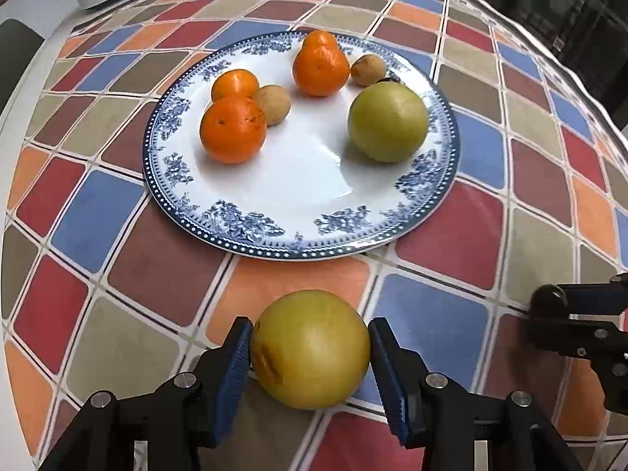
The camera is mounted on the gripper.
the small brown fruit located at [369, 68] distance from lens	0.188 m
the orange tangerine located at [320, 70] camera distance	0.173 m
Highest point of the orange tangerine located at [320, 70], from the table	0.037 m
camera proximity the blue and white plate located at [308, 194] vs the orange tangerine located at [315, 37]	The blue and white plate
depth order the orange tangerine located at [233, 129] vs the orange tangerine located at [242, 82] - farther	The orange tangerine located at [242, 82]
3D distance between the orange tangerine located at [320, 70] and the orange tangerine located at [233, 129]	0.076 m
